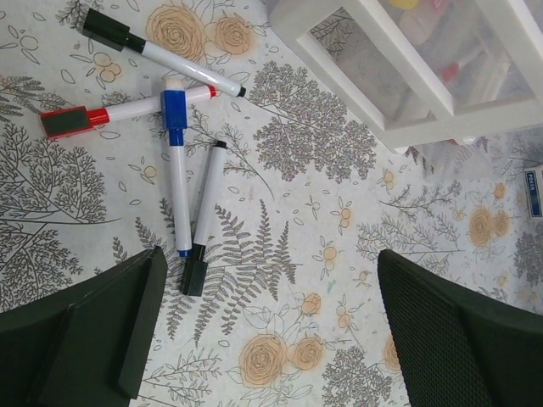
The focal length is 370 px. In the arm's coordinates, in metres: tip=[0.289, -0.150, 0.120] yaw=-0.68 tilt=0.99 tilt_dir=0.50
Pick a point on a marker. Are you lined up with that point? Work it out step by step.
Marker: at (104, 30)
Going straight down, the gripper lands at: (192, 237)
Gap right in the image ≈ -0.054 m
Gap up in the image ≈ 0.121 m
Image right, in the arm's axes = (cos(yaw), sin(yaw)) = (cos(-0.68), sin(-0.68)) = (0.778, -0.629)
Image up, in the arm's axes = (-sin(yaw), cos(yaw)) = (0.629, 0.778)
Move = gap right * image right + gap up * image up = -0.054 * (0.778, -0.629) + 0.121 * (0.629, 0.778) = (0.034, 0.128) m
Target = tip + move = (0.289, -0.150) + (0.034, 0.128) = (0.323, -0.022) m
Length of the move = sqrt(0.034^2 + 0.128^2) = 0.132 m
Lined up (within 0.02 m)? 0.132 >= 0.02, so no
